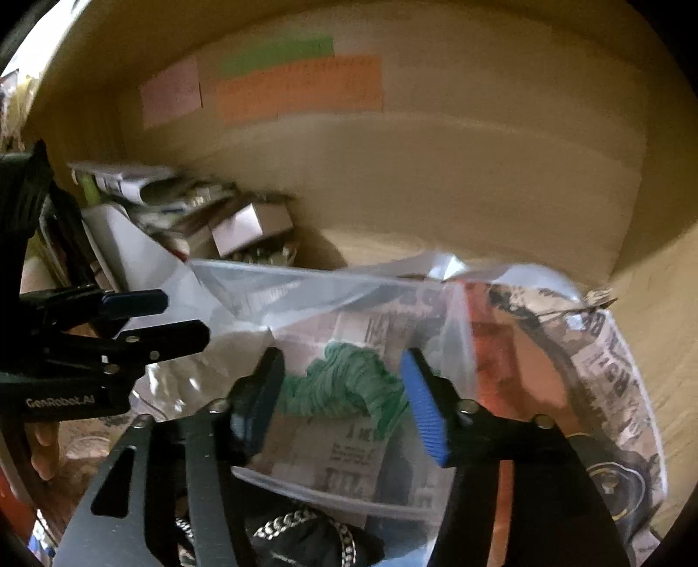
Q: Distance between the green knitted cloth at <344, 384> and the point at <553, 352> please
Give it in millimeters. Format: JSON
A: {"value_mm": 209}
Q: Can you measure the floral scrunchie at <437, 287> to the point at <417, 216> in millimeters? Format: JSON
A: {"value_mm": null}
